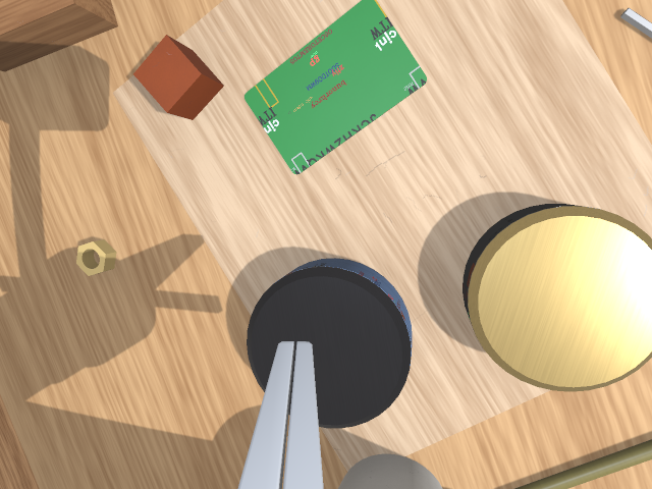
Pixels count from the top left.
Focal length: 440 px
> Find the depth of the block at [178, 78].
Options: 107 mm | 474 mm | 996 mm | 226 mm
226 mm
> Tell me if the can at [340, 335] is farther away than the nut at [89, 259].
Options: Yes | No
No
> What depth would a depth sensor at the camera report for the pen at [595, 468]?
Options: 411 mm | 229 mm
229 mm
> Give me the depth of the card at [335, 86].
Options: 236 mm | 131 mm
236 mm
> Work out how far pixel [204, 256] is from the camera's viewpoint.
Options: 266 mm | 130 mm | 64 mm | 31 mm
266 mm
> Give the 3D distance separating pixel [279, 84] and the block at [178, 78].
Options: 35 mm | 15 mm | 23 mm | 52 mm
52 mm
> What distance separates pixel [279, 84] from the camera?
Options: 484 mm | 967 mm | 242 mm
242 mm
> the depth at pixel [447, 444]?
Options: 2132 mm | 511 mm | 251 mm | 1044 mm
251 mm
